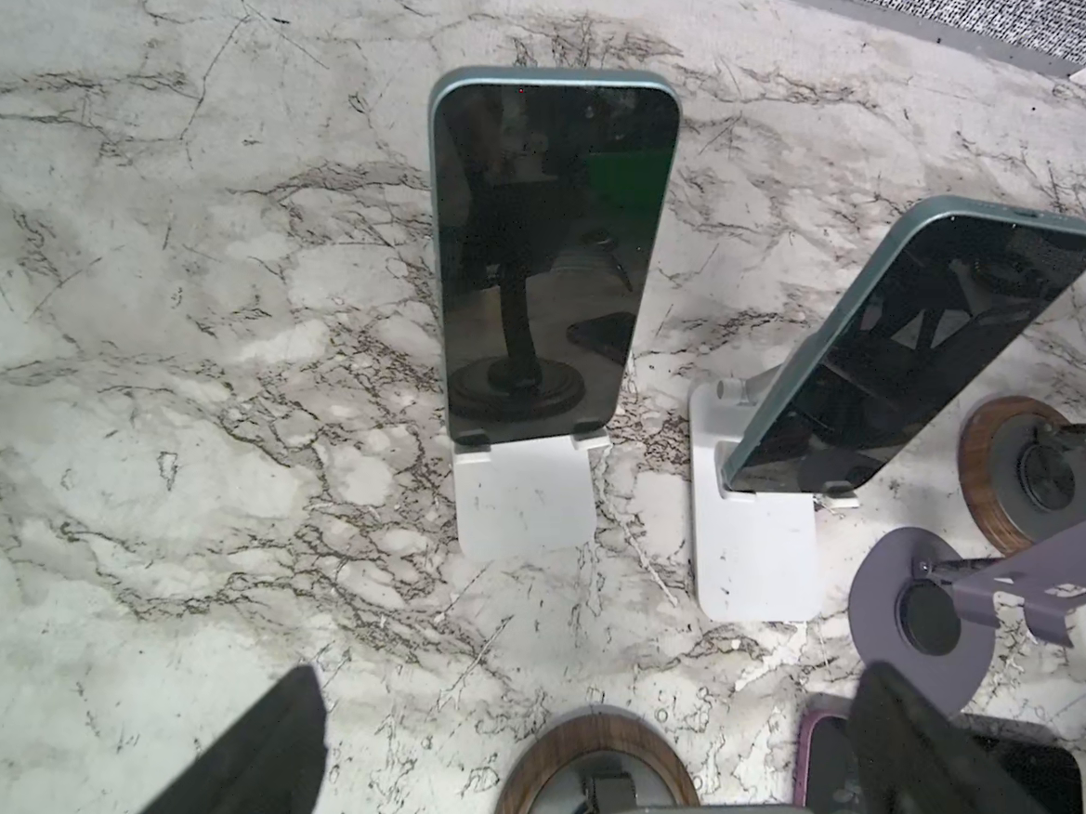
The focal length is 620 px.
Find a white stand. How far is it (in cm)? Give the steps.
Location: (524, 496)
Edge pixels: (456, 507), (592, 489)
Span in the image = √((592 − 456)² + (507 − 489)²) = 137 px
Actual span ≈ 6.5 cm
Depth = focal length × actual span / span in the image = 620 × 6.5 / 137 = 29.4 cm
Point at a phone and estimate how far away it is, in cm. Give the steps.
Location: (552, 257)
Edge pixels: (437, 262), (651, 255)
Span in the image = √((651 − 437)² + (262 − 255)²) = 214 px
Actual span ≈ 6.9 cm
Depth = focal length × actual span / span in the image = 620 × 6.9 / 214 = 20.0 cm
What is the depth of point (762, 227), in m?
0.37
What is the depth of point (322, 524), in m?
0.28
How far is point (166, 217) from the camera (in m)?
0.30
